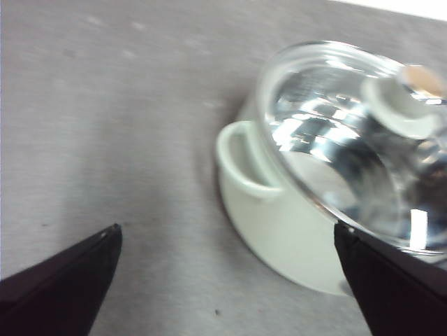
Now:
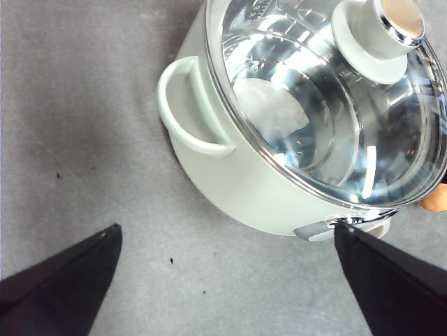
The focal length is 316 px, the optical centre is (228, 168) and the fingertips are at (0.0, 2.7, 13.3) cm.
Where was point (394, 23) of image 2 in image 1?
[419, 90]
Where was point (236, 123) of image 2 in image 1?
[282, 168]
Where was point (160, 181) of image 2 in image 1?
[211, 235]
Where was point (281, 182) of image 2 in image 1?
[321, 221]
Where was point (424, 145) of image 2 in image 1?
out of view
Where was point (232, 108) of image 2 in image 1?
[277, 154]
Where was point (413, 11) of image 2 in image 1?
[435, 82]
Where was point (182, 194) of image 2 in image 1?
[231, 249]
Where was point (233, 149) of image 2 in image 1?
[279, 192]
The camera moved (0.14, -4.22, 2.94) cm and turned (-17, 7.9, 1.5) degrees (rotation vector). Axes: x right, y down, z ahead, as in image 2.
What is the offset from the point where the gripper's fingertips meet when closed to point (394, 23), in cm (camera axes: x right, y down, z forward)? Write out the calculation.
Same point in image 1: (419, 90)
Lens distortion: small
Without the rotation = (419, 90) rotated by (17, -7.9, -1.5) degrees = (380, -15)
Shift in y = -15 - 23 = -38 px
Pixels from centre = -15 - 168 = -183 px
Depth = (focal length · move down - pixels from centre · move ahead) / shift = (316 · (-4.22) - (-183) · 2.94) / (-38) = (-1333.52 - (-538.02)) / (-38) = -795.5 / (-38) = 20.9 cm
Right of the camera = (x - centre x) · depth / focal length = (394 - 228) · 20.9 / 316 = 11.0 cm
Down from the camera = (y - centre y) · depth / focal length = (23 - 168) · 20.9 / 316 = -9.6 cm
Offset = (right, down, depth) - fingertips = (11.0, -9.6, 20.9) - (0.0, 2.7, 13.3) = (11.0, -12.3, 7.6) cm
If I closed now, would that point be between the fingertips? no
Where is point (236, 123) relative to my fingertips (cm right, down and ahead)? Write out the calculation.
Same point in image 1: (282, 168)
Lens distortion: small
Without the rotation = (282, 168) rotated by (17, -7.9, -1.5) degrees = (238, 71)
Shift in y = 71 - 123 = -52 px
Pixels from centre = 71 - 168 = -97 px
Depth = (focal length · move down - pixels from centre · move ahead) / shift = (316 · (-4.22) - (-97) · 2.94) / (-52) = (-1333.52 - (-285.18)) / (-52) = -1048.34 / (-52) = 20.2 cm
Right of the camera = (x - centre x) · depth / focal length = (236 - 228) · 20.2 / 316 = 0.5 cm
Down from the camera = (y - centre y) · depth / focal length = (123 - 168) · 20.2 / 316 = -2.9 cm
Offset = (right, down, depth) - fingertips = (0.5, -2.9, 20.2) - (0.0, 2.7, 13.3) = (0.5, -5.6, 6.9) cm
If I closed now, would that point be between the fingertips? no
